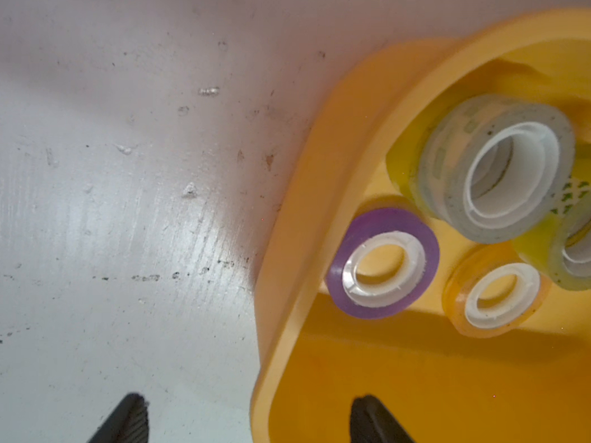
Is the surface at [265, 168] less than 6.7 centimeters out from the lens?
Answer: nope
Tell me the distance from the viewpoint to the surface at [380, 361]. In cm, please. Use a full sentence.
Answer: The camera is separated from the surface at [380, 361] by 21.2 centimeters.
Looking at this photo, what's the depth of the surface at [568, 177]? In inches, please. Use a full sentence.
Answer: The distance between the lens and the surface at [568, 177] is 6.3 inches.
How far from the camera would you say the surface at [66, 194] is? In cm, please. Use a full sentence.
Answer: The range from the camera to the surface at [66, 194] is 13.5 centimeters.
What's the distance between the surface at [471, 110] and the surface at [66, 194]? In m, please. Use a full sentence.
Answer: Between the surface at [471, 110] and the surface at [66, 194], the distance is 0.150 meters.
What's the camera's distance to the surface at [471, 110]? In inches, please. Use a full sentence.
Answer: In this image, the depth of the surface at [471, 110] is roughly 5.4 inches.
